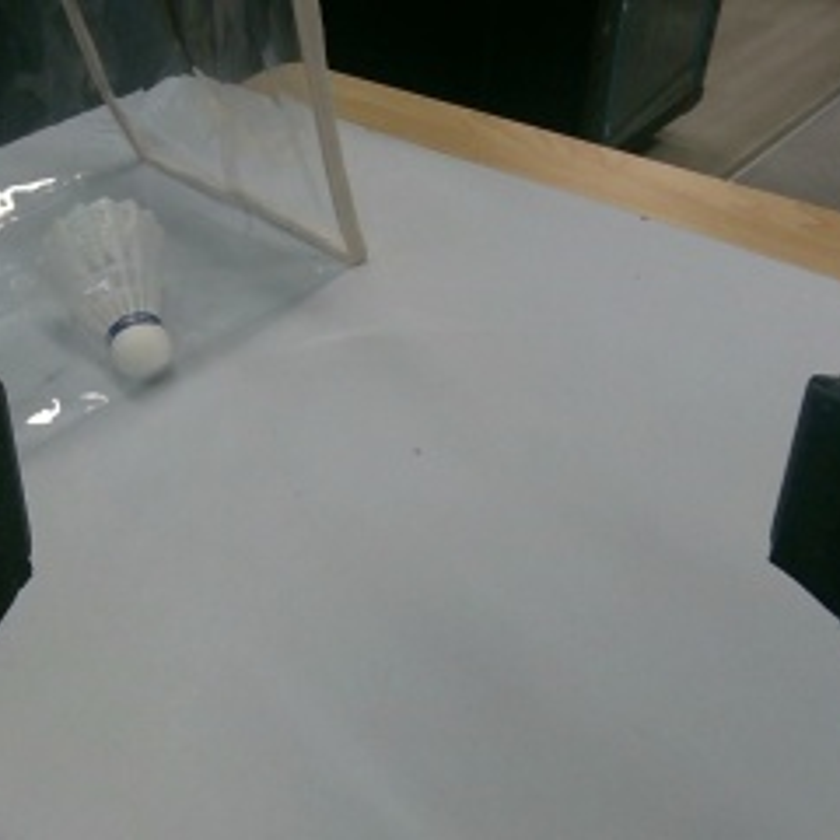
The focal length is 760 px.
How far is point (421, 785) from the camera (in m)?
0.207
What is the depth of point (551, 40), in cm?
147.4
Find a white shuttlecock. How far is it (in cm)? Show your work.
Location: (106, 236)
Opposite edges: (83, 207), (170, 363)
Apparent span = √((170 - 83)² + (363 - 207)²) = 179 px
Physical span ≈ 8.3 cm
Depth = focal length × physical span / apparent span = 760 × 8.3 / 179 = 35.2 cm
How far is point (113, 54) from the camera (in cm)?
45.9
